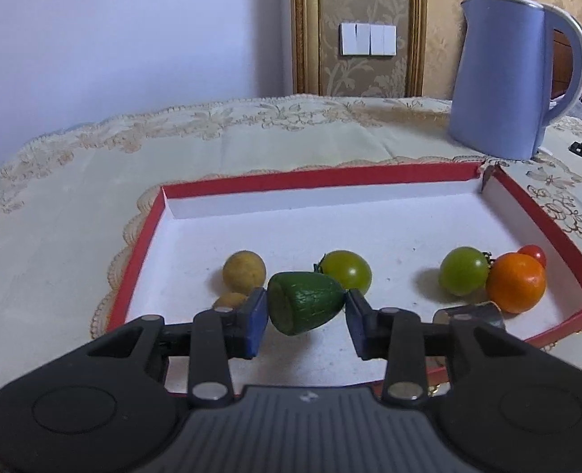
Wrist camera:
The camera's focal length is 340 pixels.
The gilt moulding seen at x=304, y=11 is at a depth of 0.673 m.
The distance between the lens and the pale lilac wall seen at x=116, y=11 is 0.616 m.
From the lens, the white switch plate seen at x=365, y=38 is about 0.758 m away.
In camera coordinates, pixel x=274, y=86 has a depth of 0.869 m.
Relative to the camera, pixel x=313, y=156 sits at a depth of 0.384 m.
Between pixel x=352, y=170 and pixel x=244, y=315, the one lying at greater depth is pixel x=352, y=170.
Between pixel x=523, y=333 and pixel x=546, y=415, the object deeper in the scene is pixel x=523, y=333.
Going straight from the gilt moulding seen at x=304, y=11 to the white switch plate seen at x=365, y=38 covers 0.188 m.
